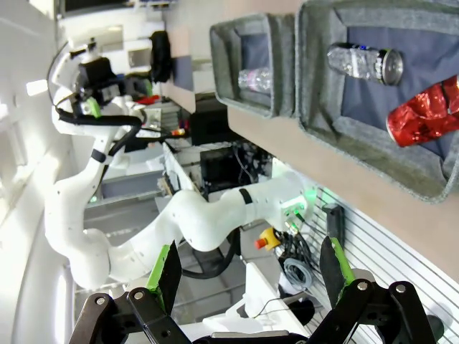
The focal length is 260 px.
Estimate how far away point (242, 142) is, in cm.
281.0
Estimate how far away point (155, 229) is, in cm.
72.1
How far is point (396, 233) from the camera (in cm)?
36.1
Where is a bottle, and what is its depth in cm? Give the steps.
Position in the image: (255, 77)
Edges: (254, 69), (254, 91)
Span in pixels = 91 - 69 = 22 px
Real span ≈ 5.1 cm
Depth = focal length * real span / span in pixels = 260 * 5.1 / 22 = 60.3 cm
